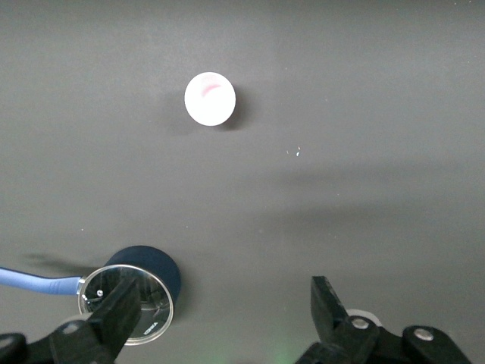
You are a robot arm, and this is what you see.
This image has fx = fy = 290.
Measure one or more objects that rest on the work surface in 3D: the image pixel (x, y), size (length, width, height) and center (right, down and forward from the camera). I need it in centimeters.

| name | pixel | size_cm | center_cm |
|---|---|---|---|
| white round cap | [210, 98] | [7.5, 7.1, 7.8] | [-4.7, -13.3, 47.4] |

